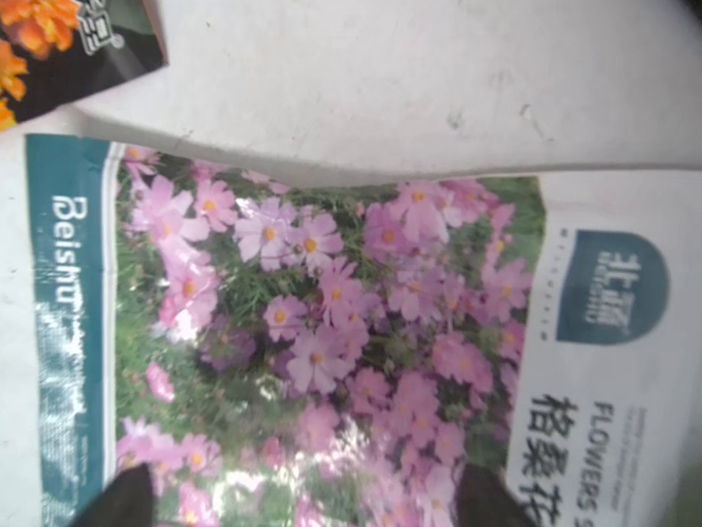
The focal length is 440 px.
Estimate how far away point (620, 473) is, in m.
0.111
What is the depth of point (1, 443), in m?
0.136
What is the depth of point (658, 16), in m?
0.099
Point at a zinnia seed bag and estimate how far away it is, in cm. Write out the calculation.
Pixel: (297, 346)
Edges: (40, 361), (690, 398)
Apparent size = √((690 - 40)² + (398 - 361)²) = 651 px
True size ≈ 17.0 cm
Depth = focal length × true size / apparent size = 440 × 17.0 / 651 = 11.5 cm
